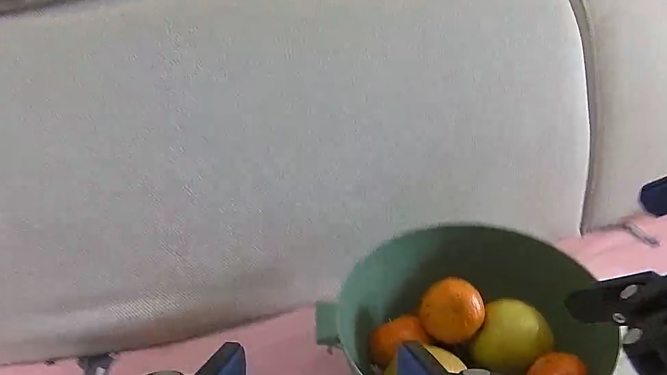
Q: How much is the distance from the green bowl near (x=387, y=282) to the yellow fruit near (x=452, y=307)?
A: Around 6.5 cm.
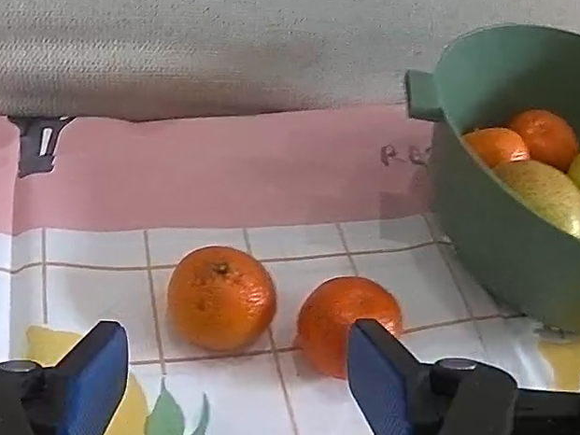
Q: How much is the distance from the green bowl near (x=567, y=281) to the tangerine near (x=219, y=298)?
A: Around 14.9 cm.
